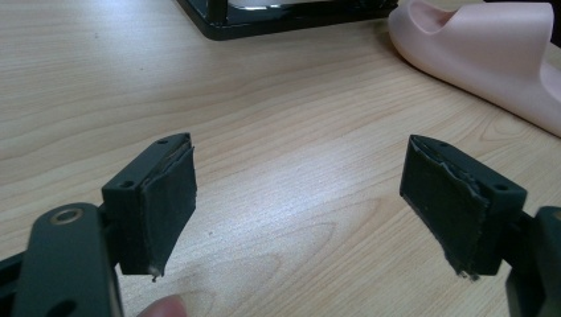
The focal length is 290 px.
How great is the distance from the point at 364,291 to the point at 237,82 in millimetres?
167

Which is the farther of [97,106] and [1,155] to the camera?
[97,106]

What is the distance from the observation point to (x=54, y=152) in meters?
0.154

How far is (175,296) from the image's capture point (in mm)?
127

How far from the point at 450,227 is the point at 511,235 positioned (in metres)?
0.015

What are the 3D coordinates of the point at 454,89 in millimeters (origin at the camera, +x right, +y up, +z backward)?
(181, 73, -297)

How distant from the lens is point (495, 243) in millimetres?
74

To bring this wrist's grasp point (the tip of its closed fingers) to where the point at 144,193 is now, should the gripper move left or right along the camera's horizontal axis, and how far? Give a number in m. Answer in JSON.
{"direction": "left", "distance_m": 0.038}

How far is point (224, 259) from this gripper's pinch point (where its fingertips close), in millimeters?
72

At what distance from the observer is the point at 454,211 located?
0.081 meters

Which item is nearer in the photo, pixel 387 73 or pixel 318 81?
pixel 318 81

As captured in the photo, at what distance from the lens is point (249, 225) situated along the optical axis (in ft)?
0.509

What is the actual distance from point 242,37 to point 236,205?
6.68 inches

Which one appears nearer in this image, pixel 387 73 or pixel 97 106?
pixel 97 106

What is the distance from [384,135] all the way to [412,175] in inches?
5.23

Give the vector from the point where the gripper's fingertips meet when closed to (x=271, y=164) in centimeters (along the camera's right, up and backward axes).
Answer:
(-1.0, -0.8, -7.6)

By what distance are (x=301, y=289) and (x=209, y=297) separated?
0.144 feet

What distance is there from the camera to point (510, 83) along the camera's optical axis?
0.275 m

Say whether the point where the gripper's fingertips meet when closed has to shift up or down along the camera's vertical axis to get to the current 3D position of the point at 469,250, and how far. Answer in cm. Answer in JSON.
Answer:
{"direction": "down", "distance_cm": 2.9}

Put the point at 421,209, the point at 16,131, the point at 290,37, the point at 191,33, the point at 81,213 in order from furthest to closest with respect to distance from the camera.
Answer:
1. the point at 290,37
2. the point at 191,33
3. the point at 16,131
4. the point at 421,209
5. the point at 81,213

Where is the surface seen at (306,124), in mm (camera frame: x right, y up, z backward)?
(19, 25, -212)

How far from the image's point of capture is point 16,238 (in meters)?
0.126

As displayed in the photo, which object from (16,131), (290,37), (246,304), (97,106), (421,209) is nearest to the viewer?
(421,209)

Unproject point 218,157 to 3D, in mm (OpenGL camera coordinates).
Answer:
(-38, 1, -176)

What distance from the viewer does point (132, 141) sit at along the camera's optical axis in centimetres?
16.9

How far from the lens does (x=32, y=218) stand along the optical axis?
0.132m

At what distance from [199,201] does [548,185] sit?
28.0 cm
